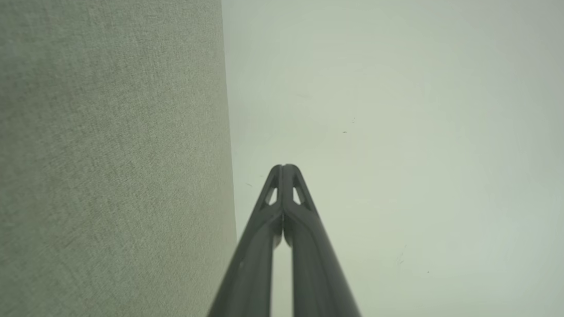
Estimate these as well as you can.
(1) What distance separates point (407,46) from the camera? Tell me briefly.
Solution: I'd estimate 45.9cm.
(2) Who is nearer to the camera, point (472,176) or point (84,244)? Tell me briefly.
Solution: Pretty sure it's point (84,244).
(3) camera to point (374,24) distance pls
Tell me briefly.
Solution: Estimated at 45.4cm.
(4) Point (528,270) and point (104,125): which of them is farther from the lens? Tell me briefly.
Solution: Point (528,270), it's more distant.
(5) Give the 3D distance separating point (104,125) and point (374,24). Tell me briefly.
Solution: Looks like 47.9cm.
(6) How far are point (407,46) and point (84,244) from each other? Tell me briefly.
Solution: That's roughly 53.8cm.
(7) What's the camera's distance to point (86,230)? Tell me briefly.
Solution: Close to 13.1cm.
